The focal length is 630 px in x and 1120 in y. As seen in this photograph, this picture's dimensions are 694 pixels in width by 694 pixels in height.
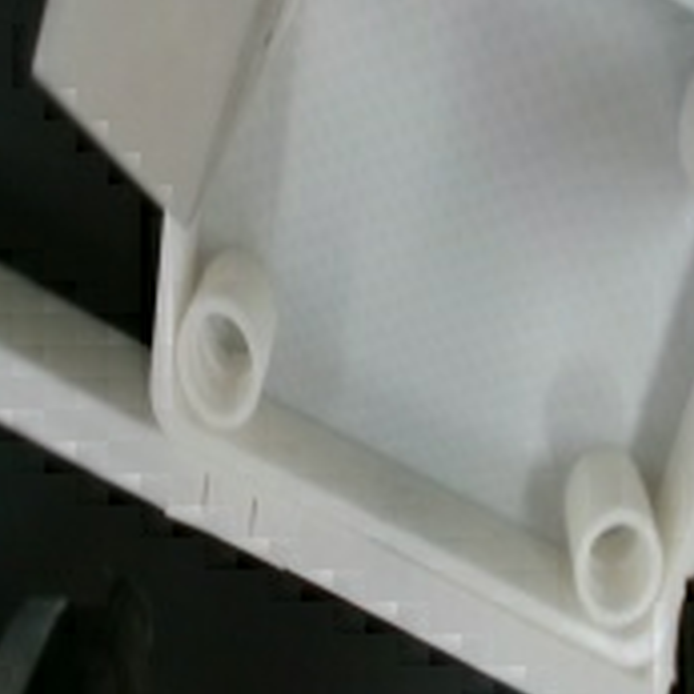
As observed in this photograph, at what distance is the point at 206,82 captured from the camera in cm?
11.1

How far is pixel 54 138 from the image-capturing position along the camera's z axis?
10.36 inches

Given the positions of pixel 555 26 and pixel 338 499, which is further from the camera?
pixel 338 499

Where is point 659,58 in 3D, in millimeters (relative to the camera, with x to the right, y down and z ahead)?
(112, -58, 221)

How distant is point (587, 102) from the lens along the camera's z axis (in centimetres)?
22.9

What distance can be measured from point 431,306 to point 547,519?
0.077 metres

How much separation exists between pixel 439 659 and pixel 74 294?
0.193m

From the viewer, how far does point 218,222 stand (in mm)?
261

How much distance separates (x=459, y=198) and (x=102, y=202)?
0.148m

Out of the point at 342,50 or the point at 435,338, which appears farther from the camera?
the point at 435,338

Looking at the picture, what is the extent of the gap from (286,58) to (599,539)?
17.1cm

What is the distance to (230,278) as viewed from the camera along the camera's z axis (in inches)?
9.90

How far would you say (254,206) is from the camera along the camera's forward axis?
25.8cm

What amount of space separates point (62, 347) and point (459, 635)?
180mm

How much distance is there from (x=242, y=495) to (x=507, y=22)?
14.8 centimetres

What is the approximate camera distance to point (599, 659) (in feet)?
0.882

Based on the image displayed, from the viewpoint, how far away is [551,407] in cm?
26.4

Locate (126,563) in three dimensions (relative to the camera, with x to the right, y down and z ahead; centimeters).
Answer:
(-10.8, 6.0, 31.8)

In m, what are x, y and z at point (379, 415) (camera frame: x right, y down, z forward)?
(0.014, 0.017, 0.276)

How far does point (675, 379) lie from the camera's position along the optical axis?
253mm
